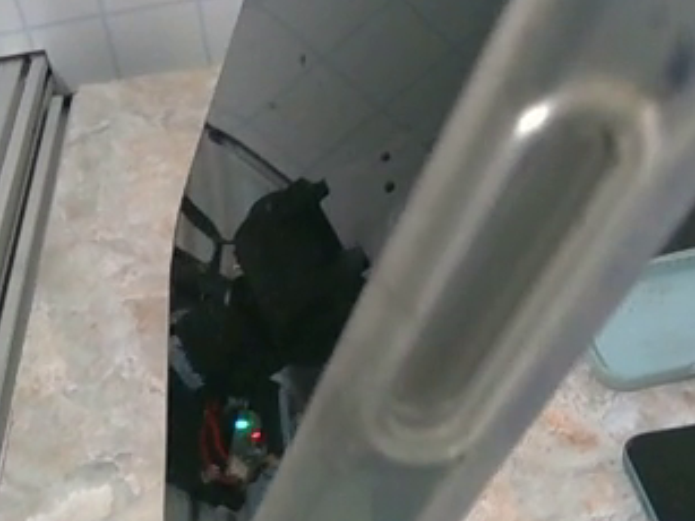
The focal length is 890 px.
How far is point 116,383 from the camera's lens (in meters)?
0.459

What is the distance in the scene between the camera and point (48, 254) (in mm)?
545

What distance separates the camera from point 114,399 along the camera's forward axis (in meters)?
0.450

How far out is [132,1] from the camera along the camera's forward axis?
28.85 inches

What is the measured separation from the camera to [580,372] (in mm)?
444

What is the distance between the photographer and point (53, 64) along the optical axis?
758 mm

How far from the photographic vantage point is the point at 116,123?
0.657 m

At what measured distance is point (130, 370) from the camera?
0.465 meters

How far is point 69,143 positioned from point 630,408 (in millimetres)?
429

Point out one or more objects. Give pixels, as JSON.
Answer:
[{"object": "screen", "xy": [295, 116]}]

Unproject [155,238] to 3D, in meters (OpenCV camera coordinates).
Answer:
(-0.120, -0.013, 0.548)

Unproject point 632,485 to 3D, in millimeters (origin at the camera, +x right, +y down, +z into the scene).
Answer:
(124, 99, 392)
